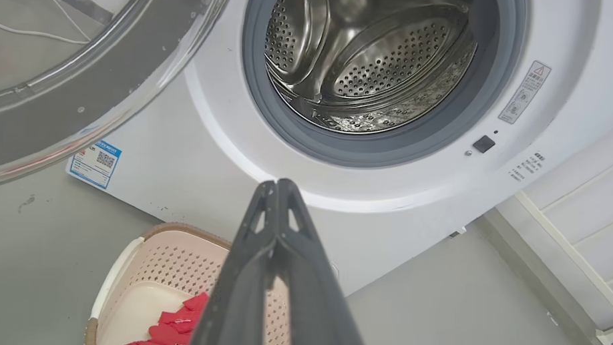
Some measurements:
The depth of point (459,153) is 507 mm.
With point (151,328) set to zero depth, point (501,290) sits at 897 mm.
The range from the camera to point (393,43) is 755 mm.
The camera is separated from point (397,14) by 729 mm.
Of the pair point (557,220) and point (487,255), the one farther out is point (557,220).
Taking depth into account, point (393,43) and point (501,290) are 1156 mm apart.
